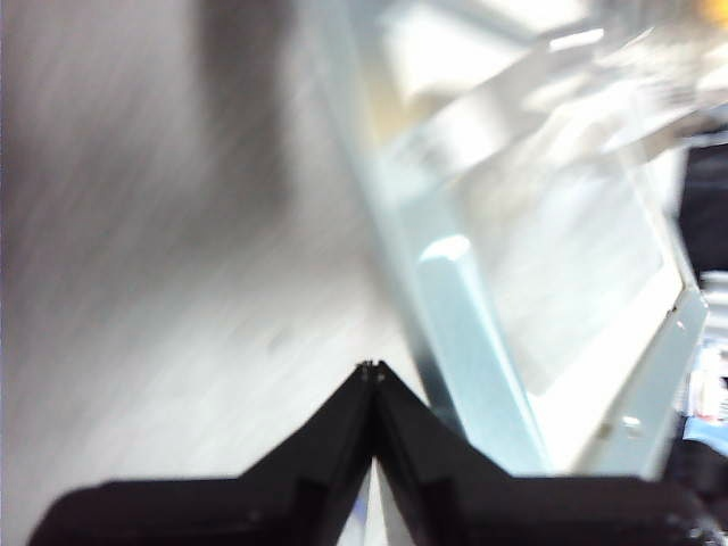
depth reading for the point at x=249, y=203 = 17.6 centimetres
camera-to-point at x=346, y=200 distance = 21.5 centimetres
less depth (the point at x=198, y=246 vs the point at x=393, y=412) = the point at x=393, y=412
distance camera to the point at x=302, y=139 = 19.2 centimetres
the point at x=270, y=44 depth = 17.6 centimetres
